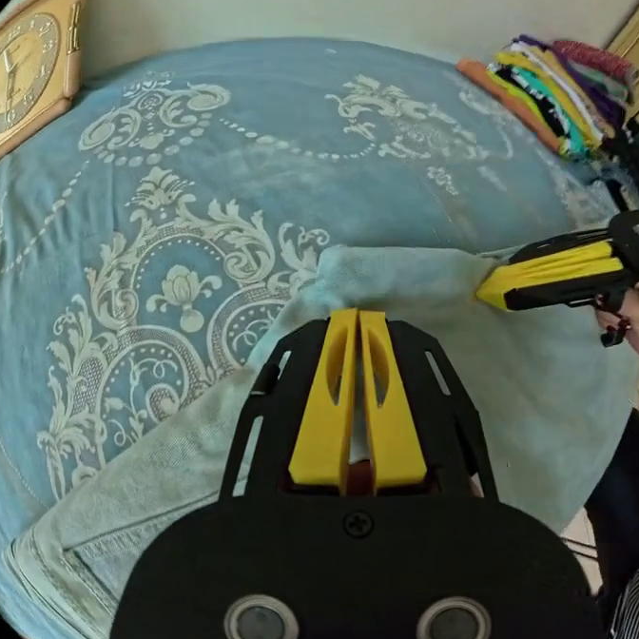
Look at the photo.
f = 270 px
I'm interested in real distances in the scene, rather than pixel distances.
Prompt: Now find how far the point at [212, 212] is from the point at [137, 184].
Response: 0.107 metres or so.

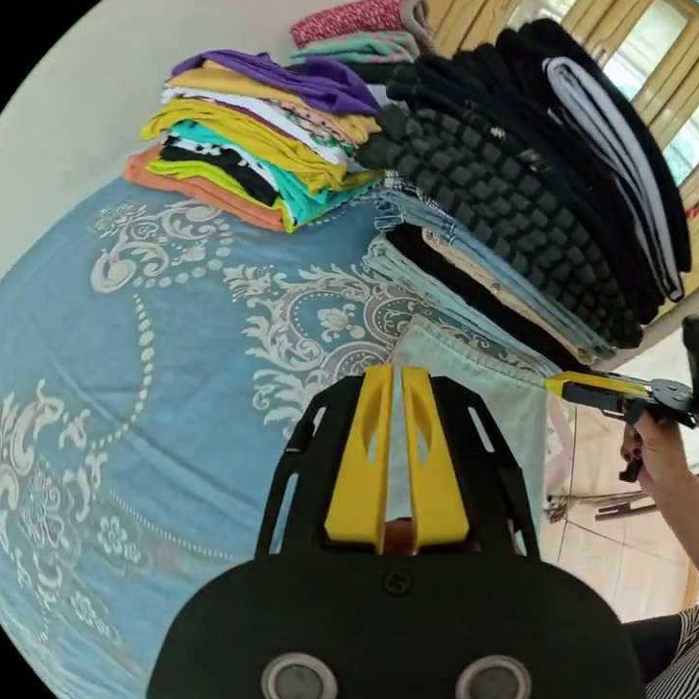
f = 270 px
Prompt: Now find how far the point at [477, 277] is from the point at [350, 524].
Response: 0.333 metres or so.

